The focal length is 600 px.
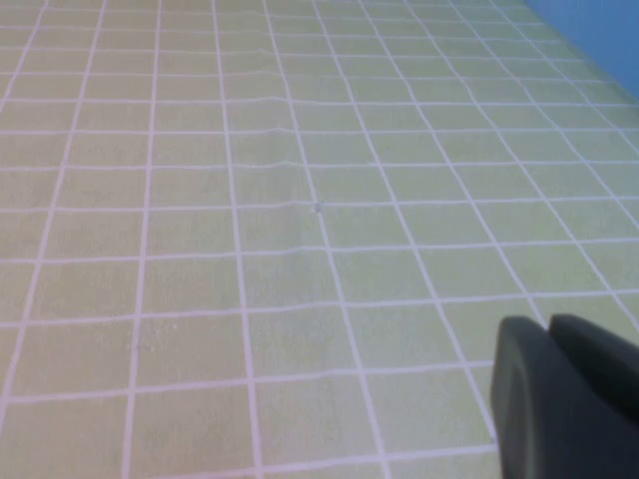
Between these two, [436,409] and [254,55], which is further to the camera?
[254,55]

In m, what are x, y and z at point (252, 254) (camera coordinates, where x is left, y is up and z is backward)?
(0.035, -0.001, -0.323)

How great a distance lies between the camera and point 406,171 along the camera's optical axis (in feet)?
1.287

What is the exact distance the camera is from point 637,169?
417 mm

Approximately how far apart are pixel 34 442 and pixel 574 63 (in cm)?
50.2

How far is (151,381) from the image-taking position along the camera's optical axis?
260mm

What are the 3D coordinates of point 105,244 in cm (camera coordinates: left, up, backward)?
(11.2, 0.4, -32.1)

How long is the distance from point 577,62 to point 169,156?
36.7cm

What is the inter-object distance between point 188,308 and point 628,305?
8.93 inches

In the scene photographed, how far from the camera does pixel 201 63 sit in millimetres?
476

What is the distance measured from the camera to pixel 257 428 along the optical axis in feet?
0.810

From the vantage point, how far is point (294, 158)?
1.290ft

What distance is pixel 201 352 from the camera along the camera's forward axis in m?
0.273

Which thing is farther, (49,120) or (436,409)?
(49,120)

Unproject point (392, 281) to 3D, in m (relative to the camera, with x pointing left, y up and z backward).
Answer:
(-0.040, -0.015, -0.317)

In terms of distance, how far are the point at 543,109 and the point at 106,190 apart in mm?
325

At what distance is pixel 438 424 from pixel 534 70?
14.50 inches

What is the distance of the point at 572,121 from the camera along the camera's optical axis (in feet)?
1.500

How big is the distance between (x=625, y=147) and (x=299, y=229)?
0.842ft

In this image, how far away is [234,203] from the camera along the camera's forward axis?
0.354 m
